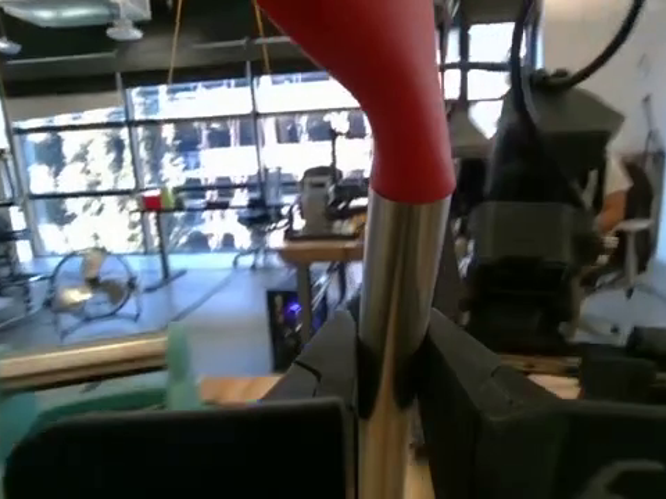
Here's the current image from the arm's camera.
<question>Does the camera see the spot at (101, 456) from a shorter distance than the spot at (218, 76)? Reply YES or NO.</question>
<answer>YES</answer>
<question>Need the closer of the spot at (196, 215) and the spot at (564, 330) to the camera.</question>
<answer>the spot at (564, 330)</answer>
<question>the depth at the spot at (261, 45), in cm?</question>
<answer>449 centimeters</answer>
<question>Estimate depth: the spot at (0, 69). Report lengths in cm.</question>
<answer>480 centimeters</answer>
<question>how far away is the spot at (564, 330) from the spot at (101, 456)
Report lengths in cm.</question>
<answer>24 centimeters</answer>
